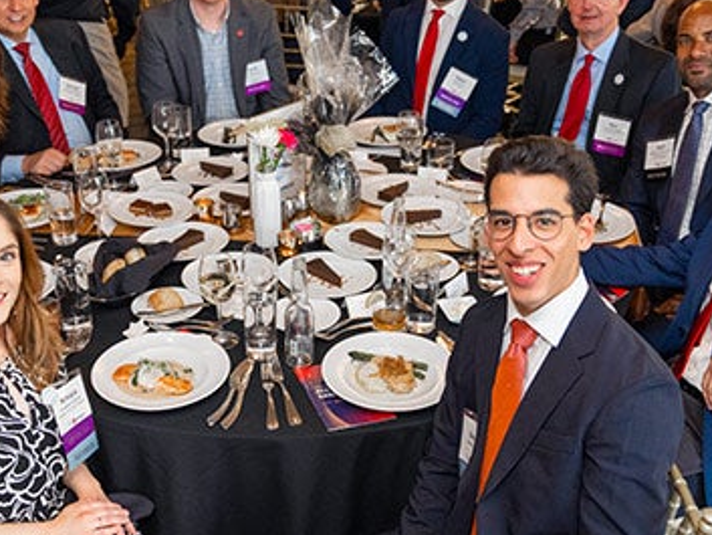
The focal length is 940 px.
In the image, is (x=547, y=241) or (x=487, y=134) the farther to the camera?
(x=487, y=134)

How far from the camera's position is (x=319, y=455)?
204cm

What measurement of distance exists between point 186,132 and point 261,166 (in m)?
0.85

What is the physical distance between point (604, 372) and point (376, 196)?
1.52m

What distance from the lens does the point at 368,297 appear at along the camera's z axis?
8.13 ft

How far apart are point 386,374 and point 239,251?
2.52 ft

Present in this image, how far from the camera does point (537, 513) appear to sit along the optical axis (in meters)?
1.77

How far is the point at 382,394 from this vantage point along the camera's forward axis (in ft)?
6.98

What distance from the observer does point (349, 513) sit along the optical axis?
7.13ft

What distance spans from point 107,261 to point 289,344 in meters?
0.66

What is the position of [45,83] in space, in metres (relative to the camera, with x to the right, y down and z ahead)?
(-1.24, -0.73, 3.72)

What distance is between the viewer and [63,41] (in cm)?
387

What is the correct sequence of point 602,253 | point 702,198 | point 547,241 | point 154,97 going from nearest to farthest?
point 547,241 → point 602,253 → point 702,198 → point 154,97

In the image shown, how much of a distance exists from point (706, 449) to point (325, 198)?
1.31 meters

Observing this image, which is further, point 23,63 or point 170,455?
point 23,63

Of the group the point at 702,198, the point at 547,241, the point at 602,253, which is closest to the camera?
the point at 547,241

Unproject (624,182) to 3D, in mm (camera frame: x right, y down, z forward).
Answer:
(991, -313, 3496)

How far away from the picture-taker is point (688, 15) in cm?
333

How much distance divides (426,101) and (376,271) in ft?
6.49

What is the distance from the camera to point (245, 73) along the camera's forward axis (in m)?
4.16

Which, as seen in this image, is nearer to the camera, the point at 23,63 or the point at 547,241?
the point at 547,241

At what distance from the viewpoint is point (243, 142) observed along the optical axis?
367 centimetres

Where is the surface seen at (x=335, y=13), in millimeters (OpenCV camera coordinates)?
(-62, -780, 2877)
